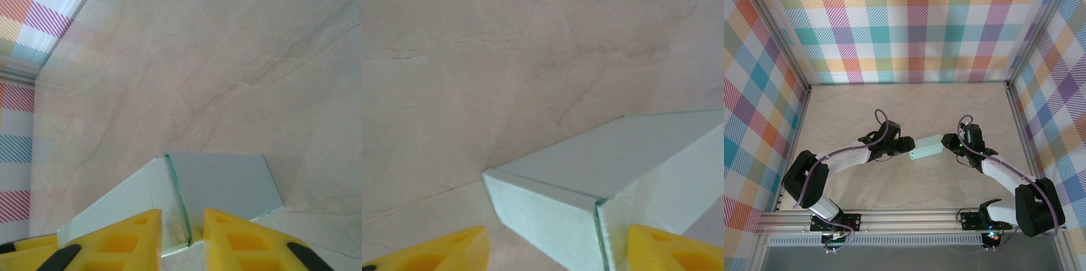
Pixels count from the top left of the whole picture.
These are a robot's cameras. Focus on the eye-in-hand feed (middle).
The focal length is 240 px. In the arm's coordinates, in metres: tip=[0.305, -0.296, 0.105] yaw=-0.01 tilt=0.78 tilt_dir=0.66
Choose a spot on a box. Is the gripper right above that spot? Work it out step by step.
Box: pixel (621, 158)
Going straight down, the gripper lands at: (476, 200)
Offset right in the picture ≈ 0.046 m
Offset up in the picture ≈ 0.029 m
Picture right, in the arm's axes = (cos(yaw), sin(yaw)) = (cos(-0.01), sin(-0.01)) = (1.000, -0.010)
Picture up, in the arm's axes = (-sin(yaw), cos(yaw)) = (0.010, 1.000)
Move = offset right * picture right + offset up * picture up = 0.046 * (1.000, -0.010) + 0.029 * (0.010, 1.000) = (0.046, 0.029) m
Target = tip + move = (0.305, -0.296) + (0.046, 0.029) = (0.351, -0.267) m
Length of the move = sqrt(0.046^2 + 0.029^2) = 0.054 m
Lined up (within 0.02 m)? 0.054 >= 0.02, so no
